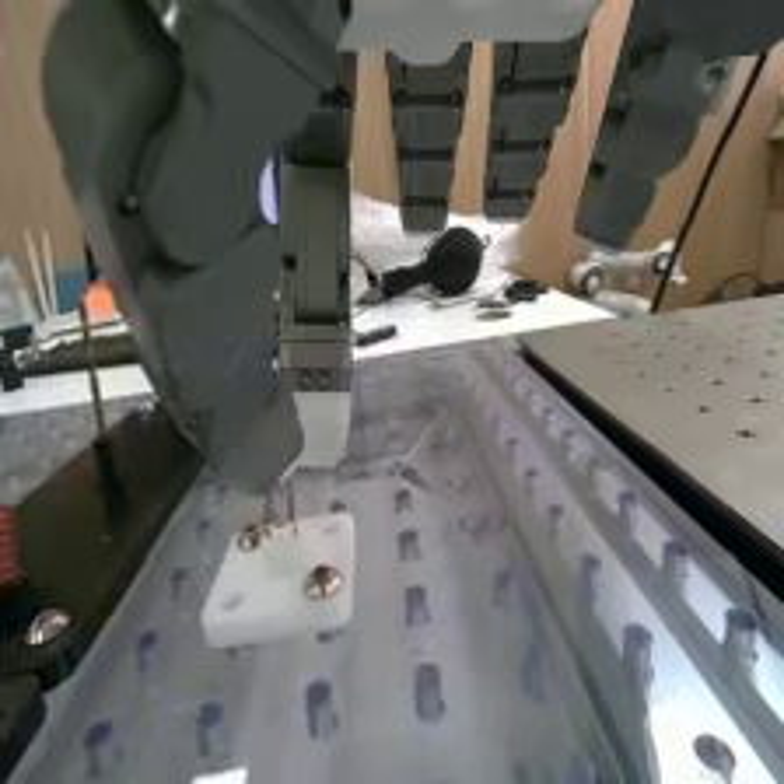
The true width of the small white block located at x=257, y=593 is 4.0 centimetres.
